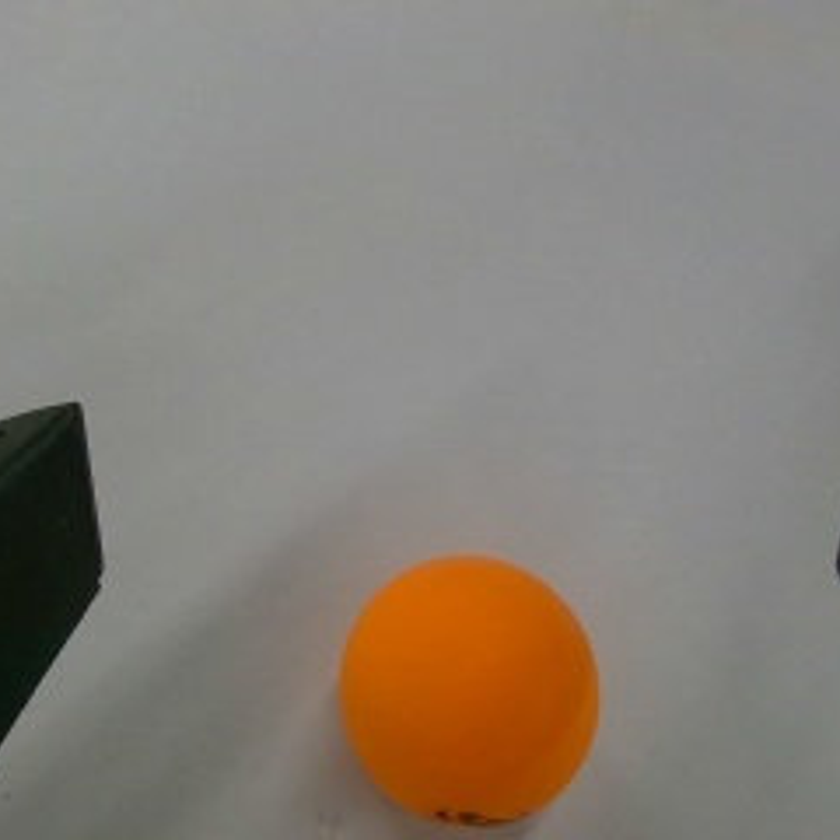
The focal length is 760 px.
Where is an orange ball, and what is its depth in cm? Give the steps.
Location: (470, 712)
Endpoints: (337, 672), (601, 709)
Apparent span = sqrt((601 - 337)^2 + (709 - 672)^2) = 267 px
True span: about 4.0 cm
Depth = focal length * true span / apparent span = 760 * 4.0 / 267 = 11.4 cm
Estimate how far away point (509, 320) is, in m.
0.188
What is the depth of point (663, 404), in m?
0.184
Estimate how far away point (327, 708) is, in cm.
13.4
